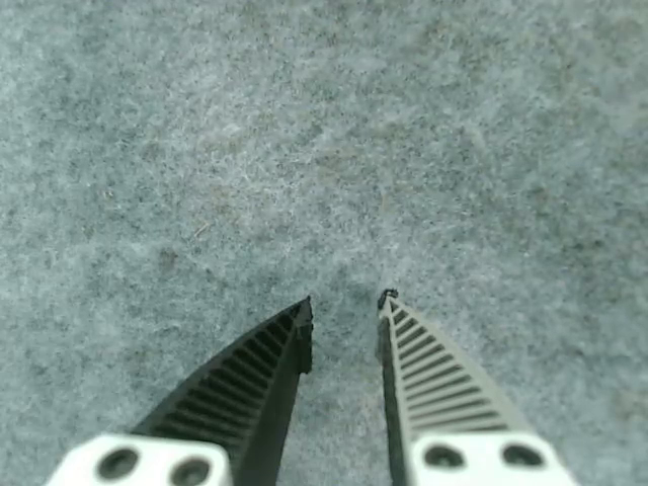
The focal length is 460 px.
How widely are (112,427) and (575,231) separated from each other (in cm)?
14.1

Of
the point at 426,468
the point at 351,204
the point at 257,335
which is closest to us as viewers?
the point at 426,468

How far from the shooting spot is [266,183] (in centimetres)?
13.5

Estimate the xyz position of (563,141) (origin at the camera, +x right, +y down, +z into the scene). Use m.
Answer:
(0.066, -0.028, 0.126)

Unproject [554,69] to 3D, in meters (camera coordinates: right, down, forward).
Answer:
(0.064, -0.048, 0.127)

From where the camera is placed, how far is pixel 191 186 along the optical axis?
0.137 metres

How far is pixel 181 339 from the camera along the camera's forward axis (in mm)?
133

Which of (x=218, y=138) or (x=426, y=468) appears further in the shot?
(x=218, y=138)

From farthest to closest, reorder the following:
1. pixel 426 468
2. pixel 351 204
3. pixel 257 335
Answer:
pixel 351 204 > pixel 257 335 > pixel 426 468

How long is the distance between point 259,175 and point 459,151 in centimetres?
5.8

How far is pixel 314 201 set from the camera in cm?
13.3

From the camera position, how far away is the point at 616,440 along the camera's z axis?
11.8 cm

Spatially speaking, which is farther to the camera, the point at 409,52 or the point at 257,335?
the point at 409,52

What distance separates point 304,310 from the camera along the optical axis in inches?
4.84

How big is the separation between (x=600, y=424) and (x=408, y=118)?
0.096m

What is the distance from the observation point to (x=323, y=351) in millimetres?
129

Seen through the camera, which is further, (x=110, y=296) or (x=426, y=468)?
(x=110, y=296)

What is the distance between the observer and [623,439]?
118mm

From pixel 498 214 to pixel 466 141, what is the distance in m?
0.022

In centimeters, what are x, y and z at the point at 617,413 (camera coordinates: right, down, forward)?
(7.6, 4.4, 11.9)

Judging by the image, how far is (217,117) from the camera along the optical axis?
138 millimetres

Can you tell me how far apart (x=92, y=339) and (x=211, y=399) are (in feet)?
0.219

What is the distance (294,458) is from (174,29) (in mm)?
132
